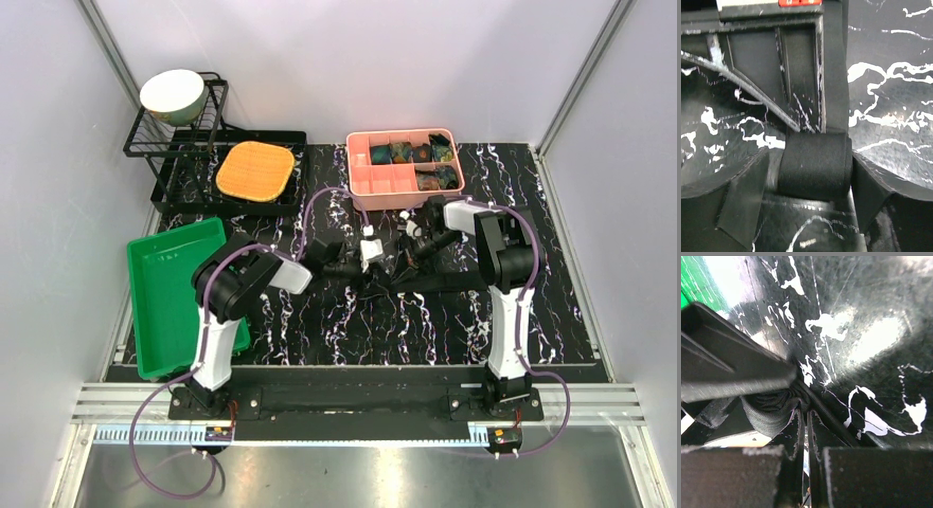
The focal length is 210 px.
Which of the unrolled strip located at x=832, y=69 and the roll located at x=814, y=165 is closer to the fingertips of the robot arm? Answer in a sentence.
Go with the roll.
